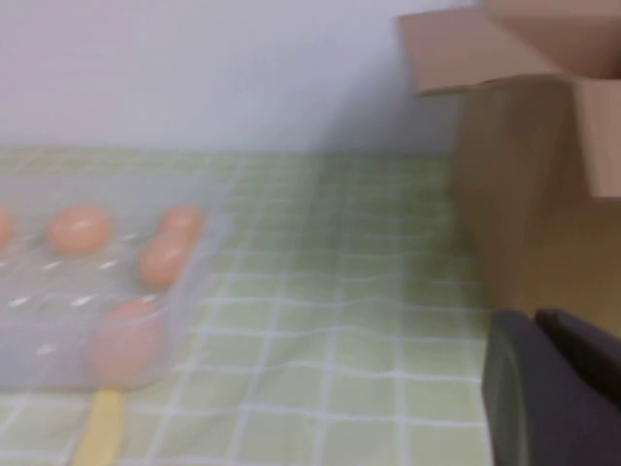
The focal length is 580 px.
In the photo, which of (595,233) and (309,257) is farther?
(309,257)

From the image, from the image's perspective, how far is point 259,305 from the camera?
0.46 metres

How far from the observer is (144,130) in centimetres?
77.6

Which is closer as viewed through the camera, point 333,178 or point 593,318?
point 593,318

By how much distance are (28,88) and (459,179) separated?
556mm

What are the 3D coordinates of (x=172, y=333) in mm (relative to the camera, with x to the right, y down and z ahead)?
(-85, 61, 383)

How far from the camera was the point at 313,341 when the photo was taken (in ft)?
1.37

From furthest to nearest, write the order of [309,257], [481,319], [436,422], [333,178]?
[333,178]
[309,257]
[481,319]
[436,422]

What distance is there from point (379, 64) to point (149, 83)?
0.29 meters

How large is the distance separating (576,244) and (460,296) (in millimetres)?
123

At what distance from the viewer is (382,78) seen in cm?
70.9

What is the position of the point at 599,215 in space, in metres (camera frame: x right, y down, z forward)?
(0.172, -0.014, 0.343)

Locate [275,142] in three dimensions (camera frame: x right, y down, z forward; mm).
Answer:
(-36, -127, 766)

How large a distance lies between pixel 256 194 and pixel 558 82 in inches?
15.58

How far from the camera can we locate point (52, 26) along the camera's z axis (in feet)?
2.35

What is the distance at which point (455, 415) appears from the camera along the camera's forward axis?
35.3 cm

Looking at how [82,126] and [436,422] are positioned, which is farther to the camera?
[82,126]

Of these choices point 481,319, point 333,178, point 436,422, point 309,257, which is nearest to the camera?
point 436,422

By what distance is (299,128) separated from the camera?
2.471 ft

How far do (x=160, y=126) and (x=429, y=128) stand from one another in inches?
13.62

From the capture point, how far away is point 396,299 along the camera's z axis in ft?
1.52

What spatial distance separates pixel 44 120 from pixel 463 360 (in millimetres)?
642

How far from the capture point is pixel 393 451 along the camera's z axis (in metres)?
0.33
